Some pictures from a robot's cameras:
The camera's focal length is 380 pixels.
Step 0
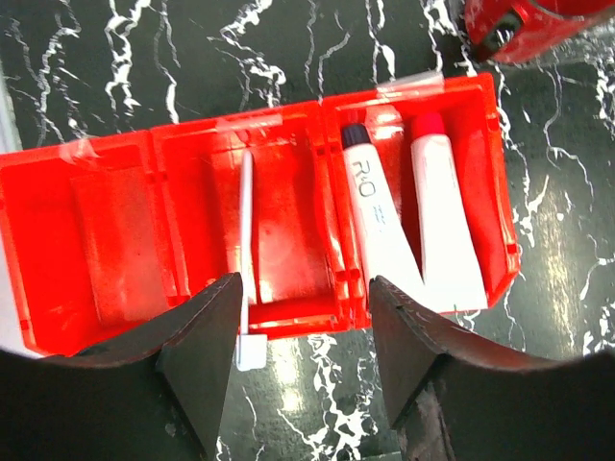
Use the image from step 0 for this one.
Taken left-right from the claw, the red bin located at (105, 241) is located 7.3 inches left.
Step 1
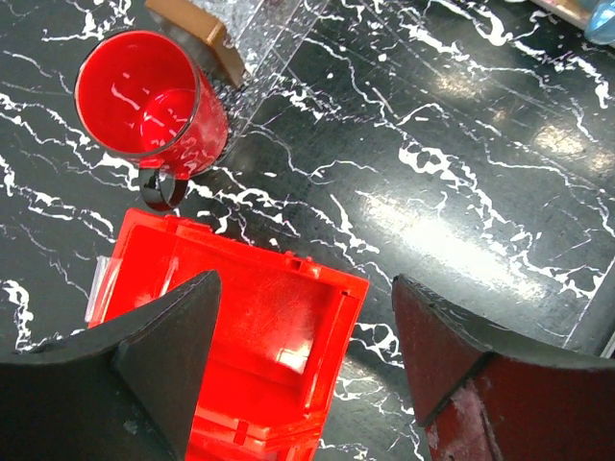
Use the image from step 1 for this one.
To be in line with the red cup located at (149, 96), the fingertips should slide 5.3 inches left.
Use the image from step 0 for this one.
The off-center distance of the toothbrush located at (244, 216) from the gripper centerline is 2.1 inches left.
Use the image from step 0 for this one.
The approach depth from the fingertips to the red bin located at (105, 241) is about 5.2 inches.
